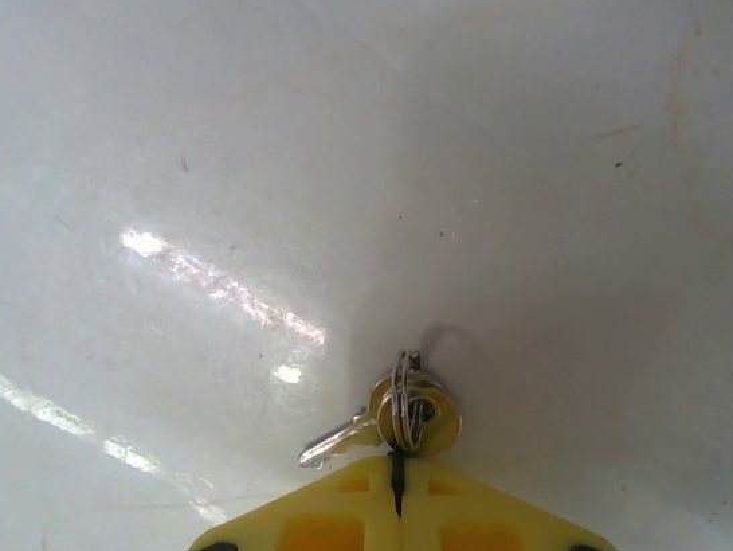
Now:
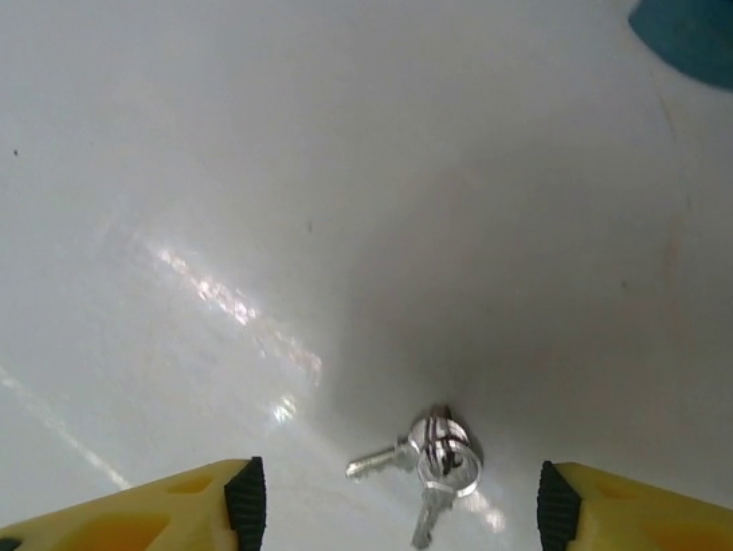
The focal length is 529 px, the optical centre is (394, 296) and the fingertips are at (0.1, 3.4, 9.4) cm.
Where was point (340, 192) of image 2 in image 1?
[213, 106]
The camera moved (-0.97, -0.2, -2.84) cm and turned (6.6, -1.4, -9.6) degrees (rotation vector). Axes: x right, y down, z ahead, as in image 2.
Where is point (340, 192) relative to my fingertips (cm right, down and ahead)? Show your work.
Match in image 1: (213, 106)
Lens distortion: small
With the camera's turn undone = (213, 106) rotated by (-6.6, 1.4, 9.6) degrees = (261, 148)
Disparity in x = 261 - 340 = -79 px
Pixels from centre = 261 - 394 = -133 px
Depth = (focal length * move right - pixels from centre * move ahead) / disparity = (529 * (-0.97) - (-133) * (-2.84)) / (-79) = (-513.13 - 377.72) / (-79) = -890.85 / (-79) = 11.3 cm
Right of the camera = (x - centre x) * depth / focal length = (340 - 394) * 11.3 / 529 = -1.2 cm
Down from the camera = (y - centre y) * depth / focal length = (192 - 296) * 11.3 / 529 = -2.2 cm
From the fingertips = (right, down, depth) - fingertips = (-1.2, -2.2, 11.3) - (0.1, 3.4, 9.4) = (-1.3, -5.6, 1.9) cm
Between the fingers? no
